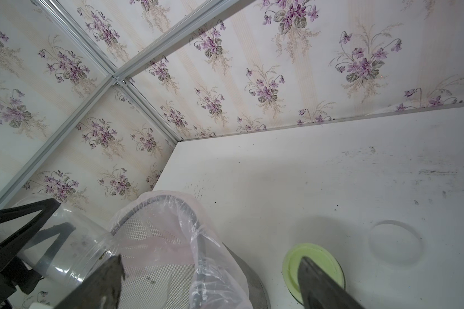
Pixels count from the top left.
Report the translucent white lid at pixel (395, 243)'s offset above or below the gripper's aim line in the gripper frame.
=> Down by 17.7 centimetres
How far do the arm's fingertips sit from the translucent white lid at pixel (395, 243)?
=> About 40.6 centimetres
